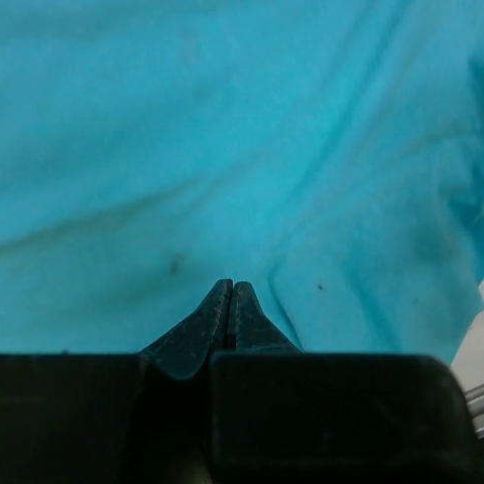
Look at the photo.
> lateral delta fingertips to the cloth located at column 342, row 155
a. right by 5.0 centimetres
b. left by 5.0 centimetres
a. right by 5.0 centimetres
> Is the cloth located at column 342, row 155 still farther away than 10 centimetres along the line the tool tip is pointing?
a. Yes
b. No
b. No
